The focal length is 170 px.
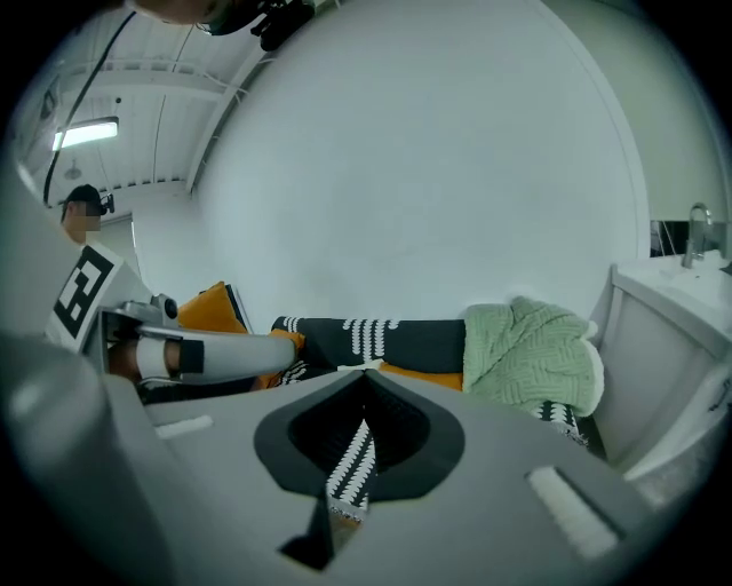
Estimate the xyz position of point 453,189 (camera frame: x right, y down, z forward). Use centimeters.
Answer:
(29.7, -34.3, 51.5)

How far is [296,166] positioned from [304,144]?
0.421 feet

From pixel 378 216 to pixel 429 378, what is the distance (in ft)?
2.23

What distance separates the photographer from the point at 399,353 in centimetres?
71.6

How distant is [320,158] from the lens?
2.389ft

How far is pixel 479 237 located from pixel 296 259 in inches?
37.73

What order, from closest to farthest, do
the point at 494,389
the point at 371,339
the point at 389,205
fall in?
the point at 494,389, the point at 389,205, the point at 371,339

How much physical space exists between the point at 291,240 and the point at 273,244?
0.20 meters

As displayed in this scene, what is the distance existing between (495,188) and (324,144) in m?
0.78

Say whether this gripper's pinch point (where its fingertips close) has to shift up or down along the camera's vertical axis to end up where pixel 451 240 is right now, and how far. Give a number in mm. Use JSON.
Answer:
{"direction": "up", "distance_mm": 224}

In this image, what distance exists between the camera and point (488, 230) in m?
0.50

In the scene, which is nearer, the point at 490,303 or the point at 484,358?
the point at 484,358

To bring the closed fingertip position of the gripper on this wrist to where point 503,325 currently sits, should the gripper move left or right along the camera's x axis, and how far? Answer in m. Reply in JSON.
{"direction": "right", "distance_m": 0.450}

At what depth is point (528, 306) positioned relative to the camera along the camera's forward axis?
0.43 meters

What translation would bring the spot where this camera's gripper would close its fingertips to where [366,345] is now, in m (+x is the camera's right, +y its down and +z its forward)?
(0.001, 0.220, 0.704)

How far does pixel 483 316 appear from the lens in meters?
0.52

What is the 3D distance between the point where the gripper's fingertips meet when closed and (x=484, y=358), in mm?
570

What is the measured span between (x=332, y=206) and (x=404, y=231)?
0.38m

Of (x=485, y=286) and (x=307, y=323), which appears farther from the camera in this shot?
(x=307, y=323)

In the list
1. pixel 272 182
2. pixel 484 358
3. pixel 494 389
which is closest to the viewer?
pixel 494 389

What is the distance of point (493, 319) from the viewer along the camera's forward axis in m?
0.50

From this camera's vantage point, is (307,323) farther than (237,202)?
No

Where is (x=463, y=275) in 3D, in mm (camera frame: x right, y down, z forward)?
(350, -48, 583)

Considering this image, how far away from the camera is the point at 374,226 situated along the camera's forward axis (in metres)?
0.71

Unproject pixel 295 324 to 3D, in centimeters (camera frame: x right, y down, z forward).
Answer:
(-50.5, 25.2, 114.7)

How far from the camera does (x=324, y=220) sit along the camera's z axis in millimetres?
827

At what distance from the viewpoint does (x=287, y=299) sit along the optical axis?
1.19m
